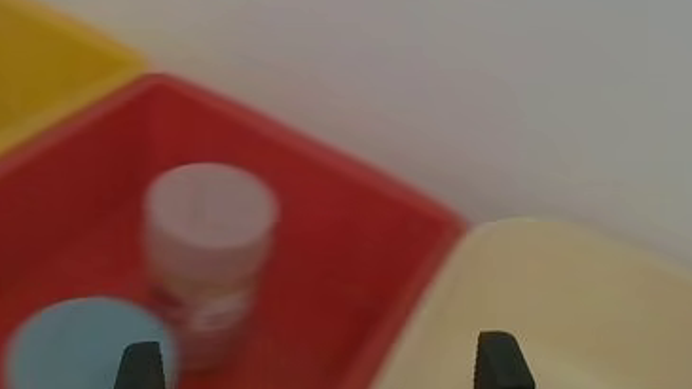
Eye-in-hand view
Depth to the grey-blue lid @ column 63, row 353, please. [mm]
236 mm

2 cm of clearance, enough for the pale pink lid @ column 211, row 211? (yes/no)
no

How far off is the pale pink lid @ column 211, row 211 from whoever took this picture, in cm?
29.7 cm

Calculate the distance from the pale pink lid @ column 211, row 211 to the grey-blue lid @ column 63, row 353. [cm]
8.5 cm

